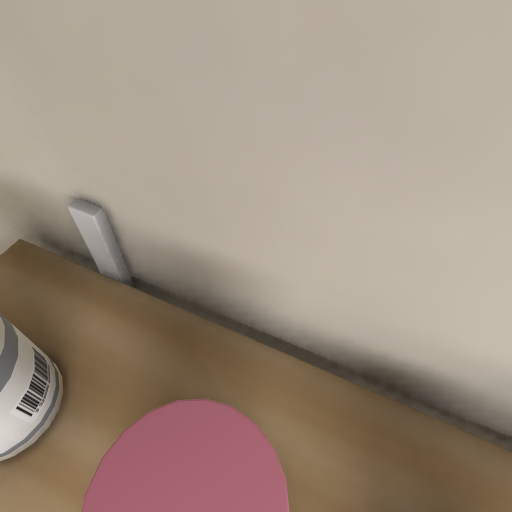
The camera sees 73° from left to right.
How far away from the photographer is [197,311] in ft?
1.033

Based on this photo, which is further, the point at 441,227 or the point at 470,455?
the point at 470,455

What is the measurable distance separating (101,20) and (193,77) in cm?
4.3

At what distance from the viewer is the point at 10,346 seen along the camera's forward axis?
18.1 cm

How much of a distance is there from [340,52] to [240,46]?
3.7 cm

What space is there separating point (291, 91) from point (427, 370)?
0.203 meters

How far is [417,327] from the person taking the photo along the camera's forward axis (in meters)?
0.204

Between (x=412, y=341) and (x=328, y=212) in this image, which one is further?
(x=412, y=341)

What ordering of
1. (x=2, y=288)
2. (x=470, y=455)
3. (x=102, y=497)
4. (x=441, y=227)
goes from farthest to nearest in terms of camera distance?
(x=2, y=288)
(x=470, y=455)
(x=441, y=227)
(x=102, y=497)

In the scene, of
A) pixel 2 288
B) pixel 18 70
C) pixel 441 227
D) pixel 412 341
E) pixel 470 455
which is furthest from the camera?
pixel 2 288

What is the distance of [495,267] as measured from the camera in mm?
152

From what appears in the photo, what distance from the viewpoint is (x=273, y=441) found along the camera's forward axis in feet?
0.768

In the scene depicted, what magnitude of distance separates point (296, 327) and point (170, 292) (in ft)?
0.390

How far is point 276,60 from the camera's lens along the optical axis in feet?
0.407

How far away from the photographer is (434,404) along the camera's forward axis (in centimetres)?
26.5

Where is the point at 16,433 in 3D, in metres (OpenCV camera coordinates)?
(-0.140, 0.104, 0.200)

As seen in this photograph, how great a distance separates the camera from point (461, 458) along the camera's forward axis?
0.775 feet

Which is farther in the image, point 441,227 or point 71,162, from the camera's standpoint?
point 71,162

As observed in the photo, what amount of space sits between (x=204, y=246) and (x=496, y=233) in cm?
16.1

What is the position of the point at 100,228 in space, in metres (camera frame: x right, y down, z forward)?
(-0.113, -0.020, 0.250)

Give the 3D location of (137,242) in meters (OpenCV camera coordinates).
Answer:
(-0.091, -0.010, 0.265)

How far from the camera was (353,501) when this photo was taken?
217 millimetres

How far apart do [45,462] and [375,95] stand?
274 mm
